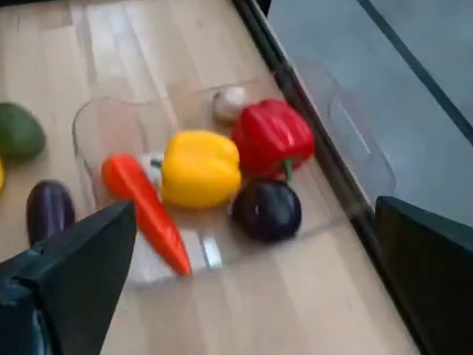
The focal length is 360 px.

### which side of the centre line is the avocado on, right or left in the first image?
Left.

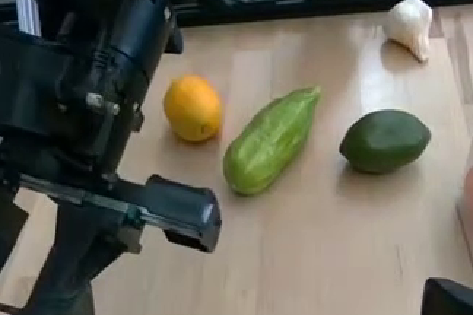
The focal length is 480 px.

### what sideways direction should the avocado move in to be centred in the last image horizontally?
Left.

